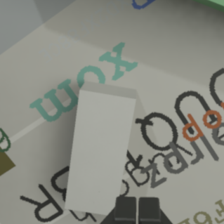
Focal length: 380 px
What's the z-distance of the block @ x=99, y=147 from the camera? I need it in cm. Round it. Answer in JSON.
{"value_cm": 23}

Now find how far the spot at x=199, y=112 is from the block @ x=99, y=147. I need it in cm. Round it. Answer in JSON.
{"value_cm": 7}

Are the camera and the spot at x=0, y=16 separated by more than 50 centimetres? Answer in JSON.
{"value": false}

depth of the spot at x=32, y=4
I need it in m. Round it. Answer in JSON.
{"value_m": 0.24}

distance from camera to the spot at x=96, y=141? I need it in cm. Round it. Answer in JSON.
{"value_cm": 23}

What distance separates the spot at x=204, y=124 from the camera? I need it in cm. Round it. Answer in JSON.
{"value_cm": 26}

